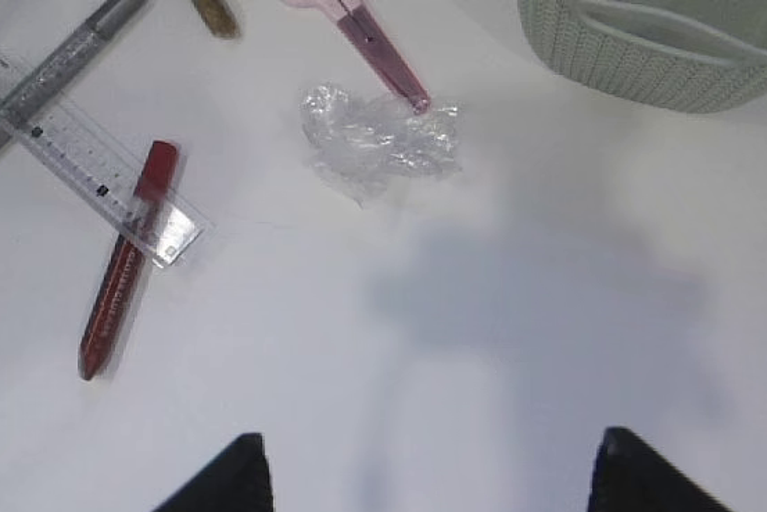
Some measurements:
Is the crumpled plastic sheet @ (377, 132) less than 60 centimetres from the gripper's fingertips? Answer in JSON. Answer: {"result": true}
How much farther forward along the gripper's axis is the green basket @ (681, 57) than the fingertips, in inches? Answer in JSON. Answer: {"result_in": 8.4}
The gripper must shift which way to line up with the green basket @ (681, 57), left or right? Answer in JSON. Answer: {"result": "right"}
